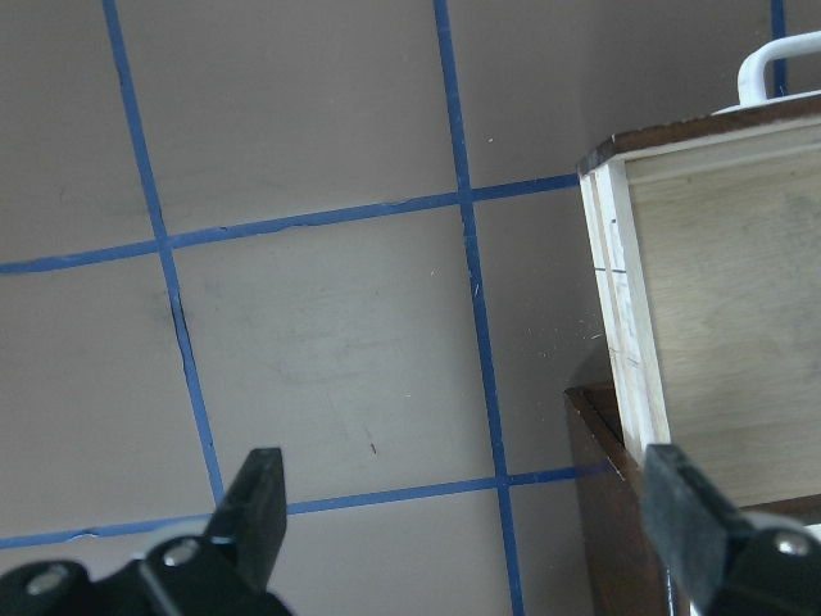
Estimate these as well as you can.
how far is the handle near 802,44 off the gripper centerline, left or right? (Unit: centimetres)
17.5cm to the right, approximately.
How much more must the gripper move forward for its fingers to be level with the handle near 802,44? (Unit: centimetres)
Approx. 17.4cm.
From the camera's perspective on the wrist, up or down to point at the handle near 802,44?
Up.
